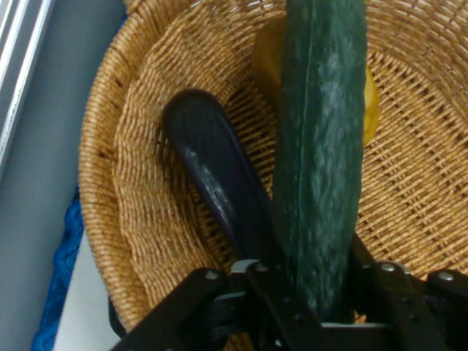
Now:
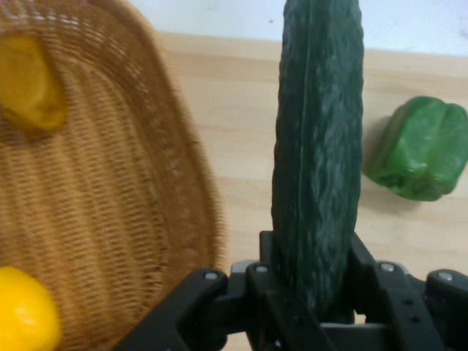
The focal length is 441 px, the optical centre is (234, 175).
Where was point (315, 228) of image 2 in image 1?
moved
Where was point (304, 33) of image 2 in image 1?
moved
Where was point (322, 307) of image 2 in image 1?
moved
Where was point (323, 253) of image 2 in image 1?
moved
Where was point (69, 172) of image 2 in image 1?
[386, 198]
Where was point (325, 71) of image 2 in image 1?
moved
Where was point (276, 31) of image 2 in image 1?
out of view
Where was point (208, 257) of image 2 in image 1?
out of view
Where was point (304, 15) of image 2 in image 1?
moved
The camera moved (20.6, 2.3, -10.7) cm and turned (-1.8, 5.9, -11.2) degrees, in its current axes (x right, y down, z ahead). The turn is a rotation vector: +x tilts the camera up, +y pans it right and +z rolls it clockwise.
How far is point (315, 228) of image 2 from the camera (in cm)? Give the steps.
In image 1: it moved, so can't triangulate
Depth by eye: about 14.1 cm
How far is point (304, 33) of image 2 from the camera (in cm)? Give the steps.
In image 1: it moved, so can't triangulate
Depth by eye: about 14.6 cm
